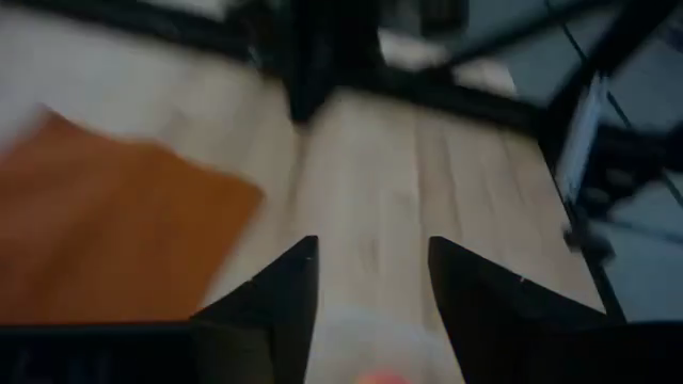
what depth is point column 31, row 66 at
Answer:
around 35.9cm
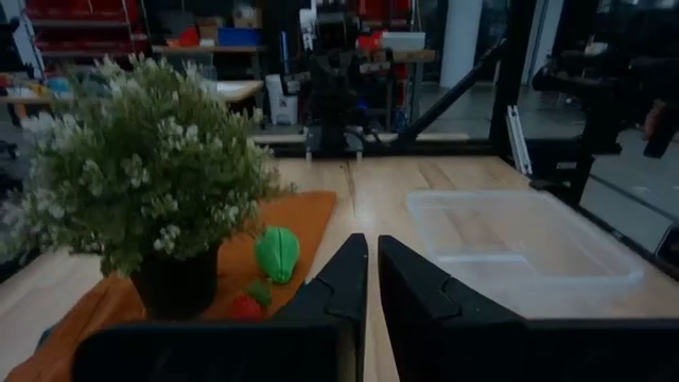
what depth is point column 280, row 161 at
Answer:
around 72.0cm
